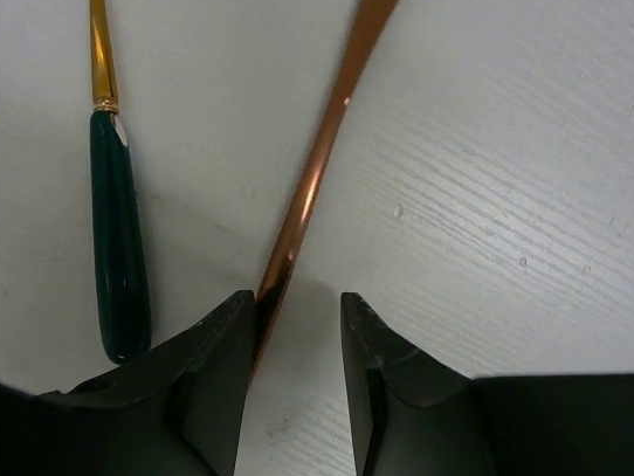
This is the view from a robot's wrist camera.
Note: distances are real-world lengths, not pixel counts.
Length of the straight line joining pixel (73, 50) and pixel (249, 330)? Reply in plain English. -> Pixel (73, 50) and pixel (249, 330) sit about 10.9 cm from each other.
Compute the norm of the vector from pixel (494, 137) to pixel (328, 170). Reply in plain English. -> A straight line from pixel (494, 137) to pixel (328, 170) would be 6.0 cm long.
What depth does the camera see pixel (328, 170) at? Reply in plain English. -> Looking through the camera, pixel (328, 170) is about 15.9 cm away.
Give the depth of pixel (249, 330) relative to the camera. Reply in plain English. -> Pixel (249, 330) sits 13.7 cm from the camera.
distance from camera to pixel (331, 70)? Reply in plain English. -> The distance from the camera to pixel (331, 70) comes out to 15.7 cm.
